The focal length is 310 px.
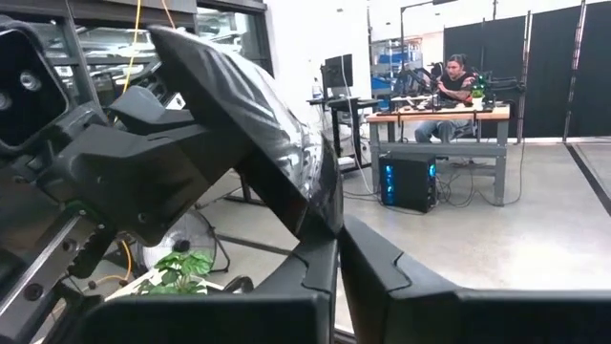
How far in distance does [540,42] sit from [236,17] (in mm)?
4172

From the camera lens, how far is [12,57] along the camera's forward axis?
13.7 cm

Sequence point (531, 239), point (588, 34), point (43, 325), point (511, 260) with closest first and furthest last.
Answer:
point (43, 325) → point (511, 260) → point (531, 239) → point (588, 34)

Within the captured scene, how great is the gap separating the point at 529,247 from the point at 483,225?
0.381m

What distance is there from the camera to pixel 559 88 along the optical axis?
391.9 centimetres

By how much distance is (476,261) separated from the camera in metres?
2.027

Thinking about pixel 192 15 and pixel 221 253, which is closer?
pixel 221 253

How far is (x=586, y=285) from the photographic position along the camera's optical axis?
1710 mm

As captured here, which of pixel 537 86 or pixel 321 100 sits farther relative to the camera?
pixel 537 86

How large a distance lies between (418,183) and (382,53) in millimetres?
2811

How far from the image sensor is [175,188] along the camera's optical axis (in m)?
0.149

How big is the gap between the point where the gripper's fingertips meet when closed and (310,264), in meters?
0.042

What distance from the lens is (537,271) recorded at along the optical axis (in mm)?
1861

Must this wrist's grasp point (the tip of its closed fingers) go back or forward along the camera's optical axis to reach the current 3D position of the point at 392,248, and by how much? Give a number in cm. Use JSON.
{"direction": "back", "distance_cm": 3.3}

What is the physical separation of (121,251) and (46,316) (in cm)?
287.6

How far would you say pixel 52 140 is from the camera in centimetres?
15.0

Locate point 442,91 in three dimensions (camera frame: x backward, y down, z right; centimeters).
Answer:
(-303.5, -79.1, 128.7)

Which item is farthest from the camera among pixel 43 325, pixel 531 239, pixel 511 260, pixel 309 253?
pixel 531 239

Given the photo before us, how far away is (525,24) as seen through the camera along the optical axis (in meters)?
3.848

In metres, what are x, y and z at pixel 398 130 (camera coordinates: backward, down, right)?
(-3.477, -0.463, 0.976)

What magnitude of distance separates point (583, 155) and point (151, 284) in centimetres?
460.4

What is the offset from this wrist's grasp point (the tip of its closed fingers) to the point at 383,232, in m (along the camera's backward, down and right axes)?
(-2.408, 0.477, 0.572)

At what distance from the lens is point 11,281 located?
11.3 centimetres

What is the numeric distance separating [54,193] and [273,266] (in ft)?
7.308

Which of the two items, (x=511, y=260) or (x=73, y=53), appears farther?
(x=73, y=53)

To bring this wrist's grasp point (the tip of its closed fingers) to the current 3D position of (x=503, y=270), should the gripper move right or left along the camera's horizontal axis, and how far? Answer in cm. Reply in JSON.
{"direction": "right", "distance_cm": 118.1}

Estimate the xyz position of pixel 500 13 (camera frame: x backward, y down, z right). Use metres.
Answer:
(-3.931, -2.024, 2.425)
